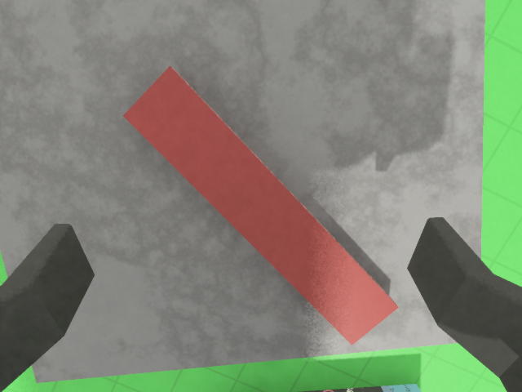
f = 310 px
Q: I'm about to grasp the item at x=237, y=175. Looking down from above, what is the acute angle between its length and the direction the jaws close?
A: 47 degrees
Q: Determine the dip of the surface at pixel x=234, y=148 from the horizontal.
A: 0 degrees
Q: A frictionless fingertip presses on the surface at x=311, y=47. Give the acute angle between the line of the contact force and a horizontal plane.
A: 90 degrees
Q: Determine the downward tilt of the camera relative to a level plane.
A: 80 degrees
